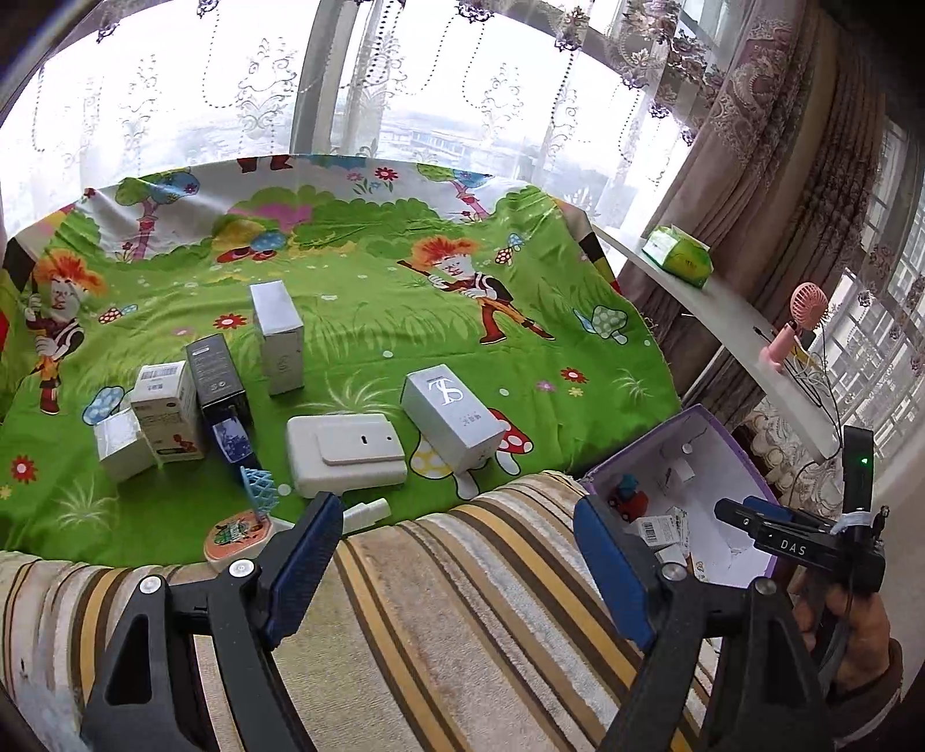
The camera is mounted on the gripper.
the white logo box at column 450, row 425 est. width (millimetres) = 55
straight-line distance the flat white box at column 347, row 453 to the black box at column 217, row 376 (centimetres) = 12.4
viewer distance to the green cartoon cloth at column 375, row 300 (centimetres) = 42.4
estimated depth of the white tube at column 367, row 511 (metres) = 0.225
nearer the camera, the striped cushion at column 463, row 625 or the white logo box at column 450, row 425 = striped cushion
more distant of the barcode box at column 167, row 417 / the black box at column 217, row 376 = black box
